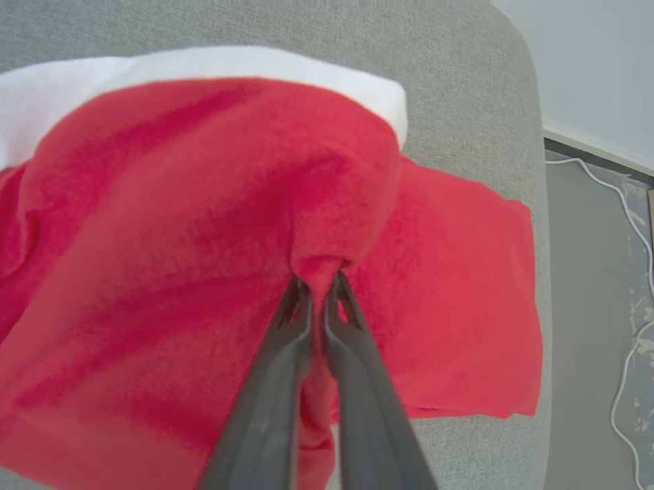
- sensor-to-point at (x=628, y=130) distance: 0.648m.
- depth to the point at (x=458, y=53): 0.270m.
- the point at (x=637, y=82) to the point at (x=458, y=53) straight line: 0.487m.
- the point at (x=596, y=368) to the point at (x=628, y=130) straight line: 0.525m.
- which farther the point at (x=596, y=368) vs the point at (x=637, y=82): The point at (x=596, y=368).
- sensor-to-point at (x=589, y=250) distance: 0.788m.
